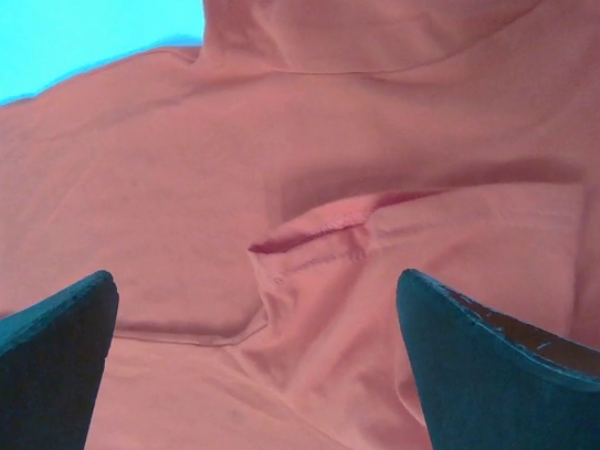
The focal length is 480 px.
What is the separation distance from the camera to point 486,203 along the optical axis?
21.1 cm

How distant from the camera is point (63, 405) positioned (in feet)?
0.344

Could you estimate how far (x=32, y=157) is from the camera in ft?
1.228

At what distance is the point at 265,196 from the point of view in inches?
10.52

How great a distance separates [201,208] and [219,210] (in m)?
0.014

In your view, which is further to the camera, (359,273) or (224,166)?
(224,166)

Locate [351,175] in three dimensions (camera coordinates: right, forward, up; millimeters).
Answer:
(25, 242, 25)

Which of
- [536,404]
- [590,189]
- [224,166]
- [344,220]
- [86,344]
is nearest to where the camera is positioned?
[536,404]

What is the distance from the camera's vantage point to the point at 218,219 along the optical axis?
0.929 feet

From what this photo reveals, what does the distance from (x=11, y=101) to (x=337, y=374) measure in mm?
354

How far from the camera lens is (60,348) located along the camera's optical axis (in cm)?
10.3

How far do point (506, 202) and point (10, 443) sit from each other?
19.4 cm

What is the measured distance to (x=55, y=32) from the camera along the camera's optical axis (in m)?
0.356

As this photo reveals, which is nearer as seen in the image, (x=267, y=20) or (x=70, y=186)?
(x=267, y=20)

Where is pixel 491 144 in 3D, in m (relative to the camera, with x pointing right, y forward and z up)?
(0.081, 0.212, 0.035)

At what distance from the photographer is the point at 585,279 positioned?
198 mm

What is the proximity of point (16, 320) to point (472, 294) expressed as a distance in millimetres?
182

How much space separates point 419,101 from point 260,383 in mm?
174

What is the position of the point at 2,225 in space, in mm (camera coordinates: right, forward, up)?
(-265, 400, 0)

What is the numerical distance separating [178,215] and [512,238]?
0.190 meters

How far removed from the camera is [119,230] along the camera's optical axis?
32.6cm

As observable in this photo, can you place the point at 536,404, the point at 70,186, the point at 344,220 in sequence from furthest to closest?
the point at 70,186, the point at 344,220, the point at 536,404
